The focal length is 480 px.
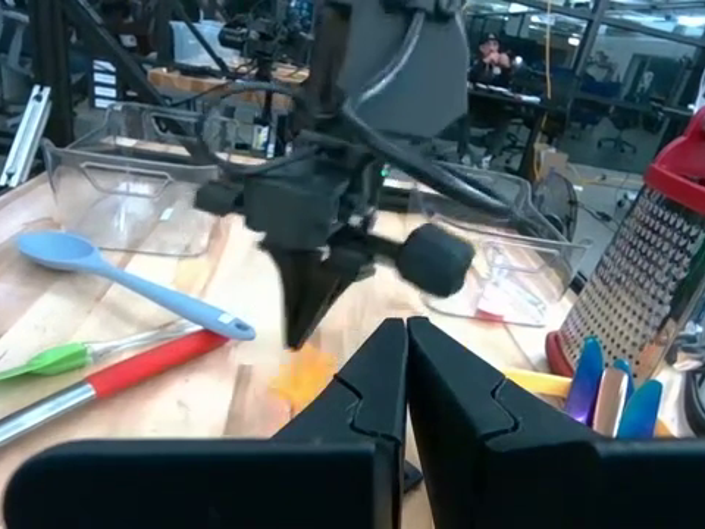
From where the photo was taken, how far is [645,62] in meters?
3.582

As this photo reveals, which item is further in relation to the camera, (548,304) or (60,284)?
(548,304)

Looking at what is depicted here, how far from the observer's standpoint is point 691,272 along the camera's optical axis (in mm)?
311

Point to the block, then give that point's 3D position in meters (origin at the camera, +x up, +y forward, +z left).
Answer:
[303, 378], at (-0.092, 0.388, 0.039)

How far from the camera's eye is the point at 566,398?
0.303m

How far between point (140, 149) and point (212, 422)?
1.569ft

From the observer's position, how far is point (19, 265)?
46.4 cm

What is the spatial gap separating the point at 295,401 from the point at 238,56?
5.895ft

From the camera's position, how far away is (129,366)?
0.346 m

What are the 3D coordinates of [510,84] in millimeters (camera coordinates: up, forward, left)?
(1430, 3744, -1258)

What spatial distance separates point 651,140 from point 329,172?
171.06 inches

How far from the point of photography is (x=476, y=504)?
6.0 centimetres

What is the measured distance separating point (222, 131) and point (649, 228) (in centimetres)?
55.8

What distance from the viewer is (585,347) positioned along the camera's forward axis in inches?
12.46

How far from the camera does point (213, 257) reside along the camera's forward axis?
1.778ft

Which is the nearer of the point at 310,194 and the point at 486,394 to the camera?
the point at 486,394

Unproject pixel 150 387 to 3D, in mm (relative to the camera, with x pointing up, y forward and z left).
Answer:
(-90, 356, 148)

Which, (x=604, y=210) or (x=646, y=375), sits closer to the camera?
(x=646, y=375)
